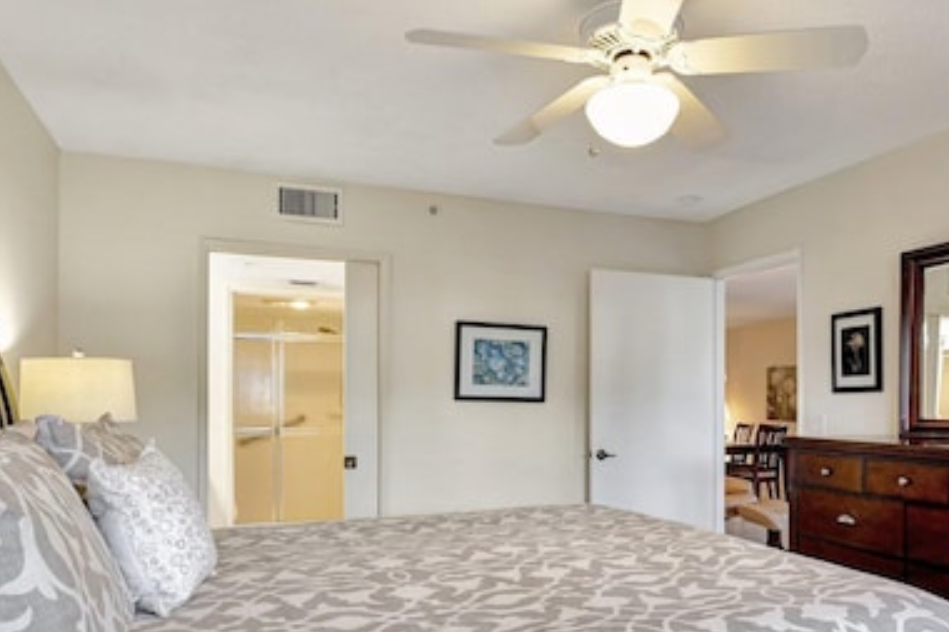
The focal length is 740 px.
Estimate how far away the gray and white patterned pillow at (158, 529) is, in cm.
149.8
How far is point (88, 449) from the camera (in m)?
1.589
